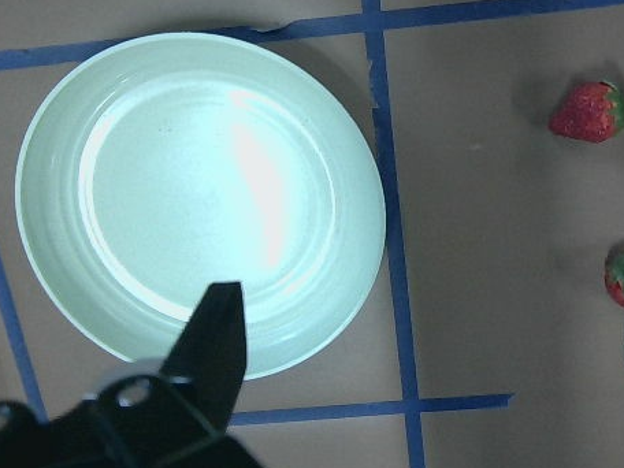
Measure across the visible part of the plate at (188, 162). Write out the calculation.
Real size ≈ 19.6 cm
Opposite edges: (17, 176), (383, 227)
Size in pixels = √((383 - 17)² + (227 - 176)²) = 370 px
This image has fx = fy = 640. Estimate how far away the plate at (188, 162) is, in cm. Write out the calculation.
Distance = focal length · real size / size in pixels = 640 · 19.6 / 370 = 33.9 cm
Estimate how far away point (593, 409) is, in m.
0.395
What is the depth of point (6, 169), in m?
0.361
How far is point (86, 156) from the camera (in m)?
0.346
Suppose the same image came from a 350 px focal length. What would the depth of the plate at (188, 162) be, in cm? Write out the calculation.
Distance = focal length · real size / size in pixels = 350 · 19.6 / 370 = 18.5 cm
